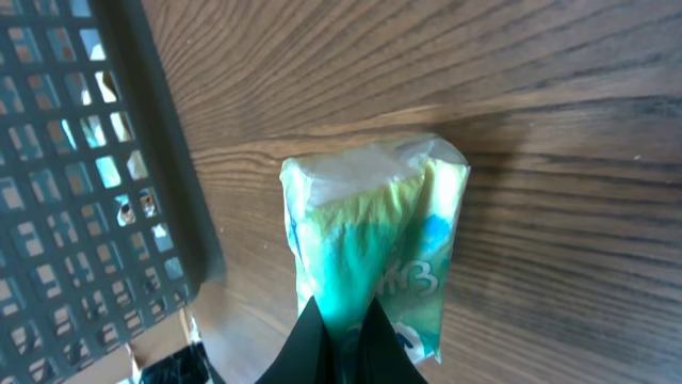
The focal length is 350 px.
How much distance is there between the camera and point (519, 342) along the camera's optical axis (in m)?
0.126

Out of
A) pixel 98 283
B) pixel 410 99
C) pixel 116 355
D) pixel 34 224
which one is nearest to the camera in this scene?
pixel 410 99

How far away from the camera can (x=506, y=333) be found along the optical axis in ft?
0.421

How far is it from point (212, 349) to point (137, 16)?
0.549m

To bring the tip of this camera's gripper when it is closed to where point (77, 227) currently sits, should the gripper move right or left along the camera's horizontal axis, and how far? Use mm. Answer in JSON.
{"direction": "left", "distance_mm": 219}

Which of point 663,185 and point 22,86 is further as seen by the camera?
point 22,86

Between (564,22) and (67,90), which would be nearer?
(564,22)

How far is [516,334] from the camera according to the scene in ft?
0.412

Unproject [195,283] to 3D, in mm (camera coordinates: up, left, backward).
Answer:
(-93, 152, -357)

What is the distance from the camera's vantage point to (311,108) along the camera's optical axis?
0.177 metres

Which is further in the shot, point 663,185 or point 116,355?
point 116,355

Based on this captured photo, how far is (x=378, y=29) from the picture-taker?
0.428 ft

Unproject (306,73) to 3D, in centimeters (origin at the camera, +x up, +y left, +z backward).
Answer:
(6.0, 1.8, -17.2)

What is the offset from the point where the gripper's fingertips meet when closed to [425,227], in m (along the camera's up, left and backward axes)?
(0.024, -0.025, -0.003)

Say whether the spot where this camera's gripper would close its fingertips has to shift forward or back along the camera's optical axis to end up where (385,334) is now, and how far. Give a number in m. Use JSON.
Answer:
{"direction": "back", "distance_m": 0.024}

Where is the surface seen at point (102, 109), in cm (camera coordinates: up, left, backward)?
(7.4, 21.1, -30.2)

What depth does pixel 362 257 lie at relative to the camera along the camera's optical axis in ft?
0.260

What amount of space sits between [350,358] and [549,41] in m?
0.095

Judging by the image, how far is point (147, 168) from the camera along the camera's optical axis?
32.4cm

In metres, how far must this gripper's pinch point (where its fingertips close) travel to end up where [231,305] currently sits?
0.370

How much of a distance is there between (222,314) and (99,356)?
0.186 meters

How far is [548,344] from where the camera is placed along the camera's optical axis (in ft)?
0.383

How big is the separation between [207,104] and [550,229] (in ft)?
0.868

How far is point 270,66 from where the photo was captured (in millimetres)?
195

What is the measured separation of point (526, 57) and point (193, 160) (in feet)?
1.098

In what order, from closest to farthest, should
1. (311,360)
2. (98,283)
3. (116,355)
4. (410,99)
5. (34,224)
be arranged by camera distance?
(311,360) → (410,99) → (34,224) → (98,283) → (116,355)

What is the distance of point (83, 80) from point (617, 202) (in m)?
0.371
